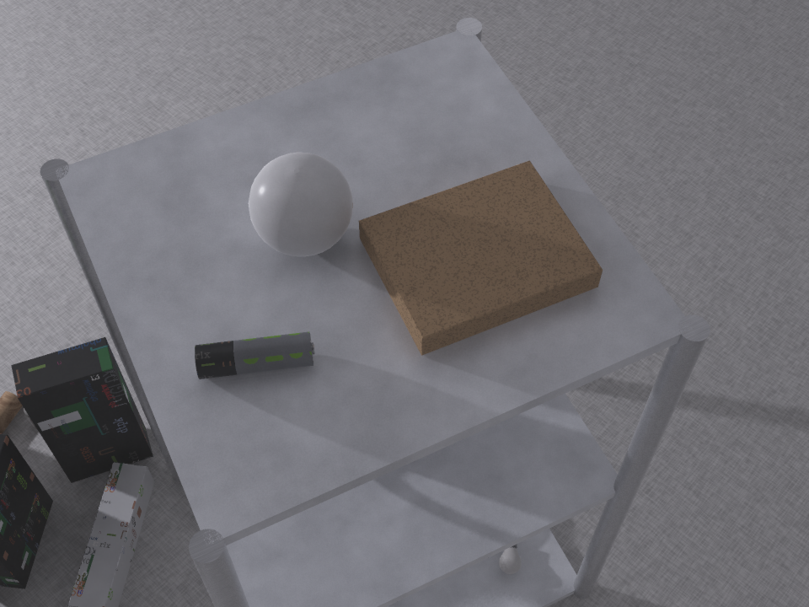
How much farther away does the spot at column 107, row 522 sit than the ball located at column 300, row 204? Use cm.
=> 44.4
How far is the battery located at column 254, row 355 from me, looking through this camera? Use cm.
=> 64.8
Compute the depth of the box located at column 83, row 409 in camera coordinates. Use cm.
=> 106.2
